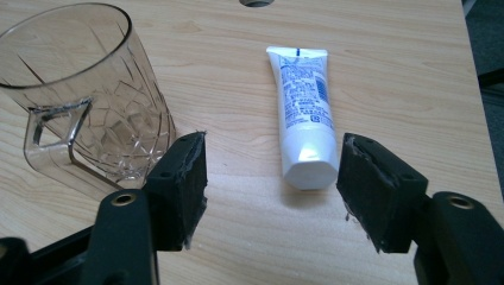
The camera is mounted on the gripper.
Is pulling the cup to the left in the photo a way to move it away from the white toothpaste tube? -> Yes.
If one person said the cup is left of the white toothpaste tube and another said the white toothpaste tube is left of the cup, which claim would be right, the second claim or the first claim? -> The first claim.
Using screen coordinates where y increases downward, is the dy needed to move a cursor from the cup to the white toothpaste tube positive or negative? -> Positive.
